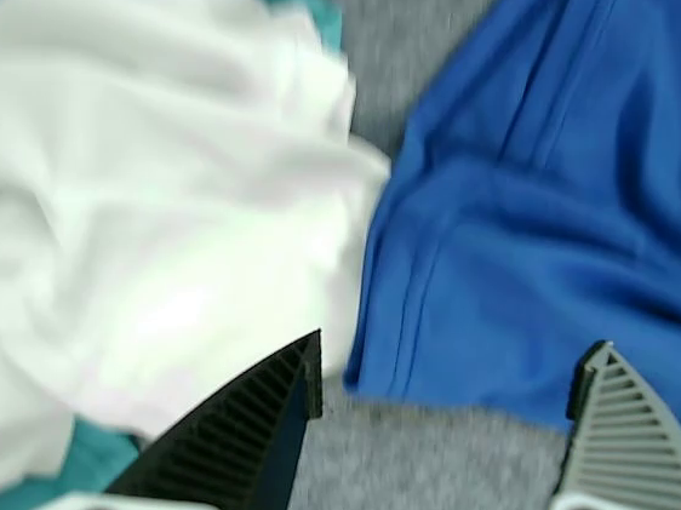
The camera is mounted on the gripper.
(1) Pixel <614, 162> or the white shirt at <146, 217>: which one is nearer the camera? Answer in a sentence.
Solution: The white shirt at <146, 217> is closest.
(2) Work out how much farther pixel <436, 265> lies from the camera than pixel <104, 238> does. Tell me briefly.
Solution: by 4.1cm
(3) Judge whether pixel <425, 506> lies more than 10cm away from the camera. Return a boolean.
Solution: true
